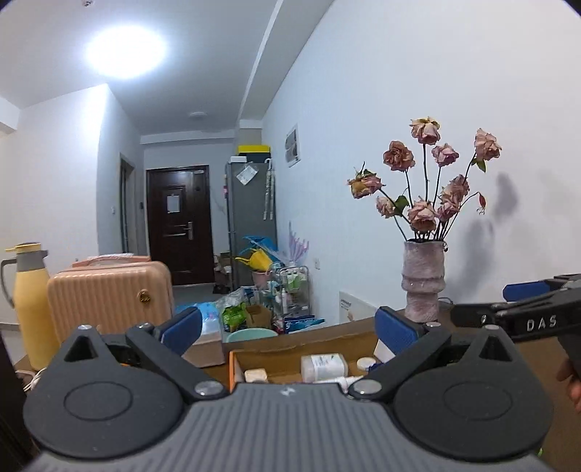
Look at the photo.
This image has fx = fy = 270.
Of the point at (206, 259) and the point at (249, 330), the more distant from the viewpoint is the point at (206, 259).
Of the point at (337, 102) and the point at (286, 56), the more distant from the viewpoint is the point at (286, 56).
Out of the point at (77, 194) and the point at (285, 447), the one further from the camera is the point at (77, 194).
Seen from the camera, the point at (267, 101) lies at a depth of 3.06 m.
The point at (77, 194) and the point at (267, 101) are 2.45 m apart.
